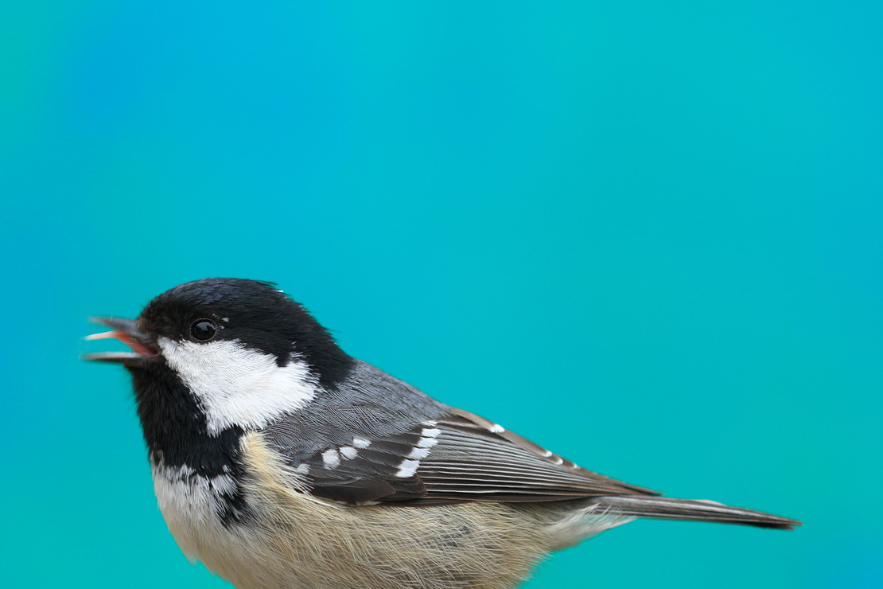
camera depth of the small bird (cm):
16.7
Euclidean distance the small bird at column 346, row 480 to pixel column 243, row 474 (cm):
1.5
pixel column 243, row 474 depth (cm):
16.4
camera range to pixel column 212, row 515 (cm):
16.4
